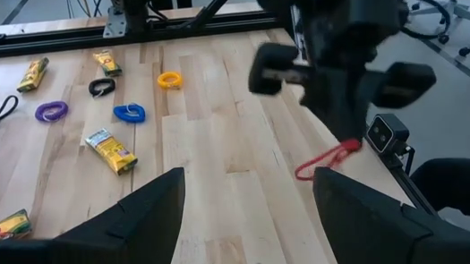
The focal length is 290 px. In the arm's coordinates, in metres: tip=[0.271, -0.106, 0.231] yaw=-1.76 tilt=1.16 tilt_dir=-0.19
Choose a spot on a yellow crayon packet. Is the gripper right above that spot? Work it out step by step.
Yellow crayon packet: at (12, 227)
Where the gripper would land: below the picture
Error right in the picture ≈ -0.259 m
Error up in the picture ≈ 0.094 m
Picture right, in the arm's axes = (cos(yaw), sin(yaw)) = (cos(-1.76), sin(-1.76)) = (-0.188, -0.982)
Picture up, in the arm's axes = (-sin(yaw), cos(yaw)) = (0.982, -0.188)
Move = error right * picture right + error up * picture up = -0.259 * (-0.188, -0.982) + 0.094 * (0.982, -0.188) = (0.141, 0.237) m
Target = tip + move = (0.271, -0.106) + (0.141, 0.237) = (0.412, 0.131) m
Distance to move = sqrt(0.141^2 + 0.237^2) = 0.276 m
Lined up (within 0.02 m)? 0.276 >= 0.02, so no
